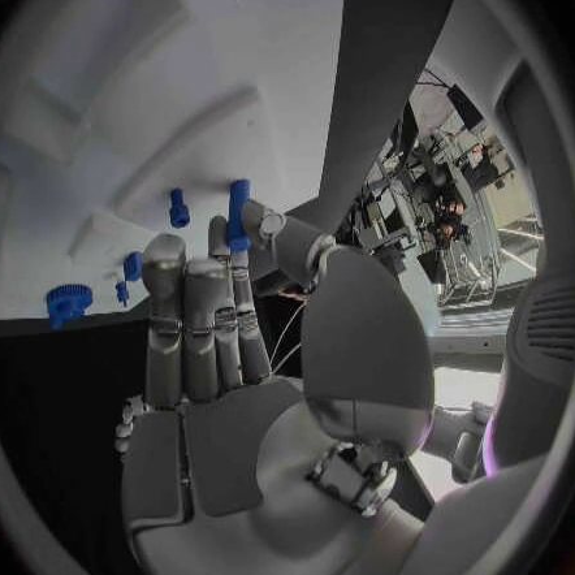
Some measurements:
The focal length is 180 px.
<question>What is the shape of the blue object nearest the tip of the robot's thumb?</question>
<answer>A long cylinder</answer>
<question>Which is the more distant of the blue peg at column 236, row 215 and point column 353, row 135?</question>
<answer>Point column 353, row 135</answer>
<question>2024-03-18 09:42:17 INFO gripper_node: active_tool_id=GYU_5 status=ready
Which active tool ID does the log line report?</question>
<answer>The active tool ID is GYU_5.</answer>
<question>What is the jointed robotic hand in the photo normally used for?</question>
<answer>Grasping and handling objects</answer>
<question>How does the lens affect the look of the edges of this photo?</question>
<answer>The wide-angle lens makes the edges look curved, with dark corners.</answer>
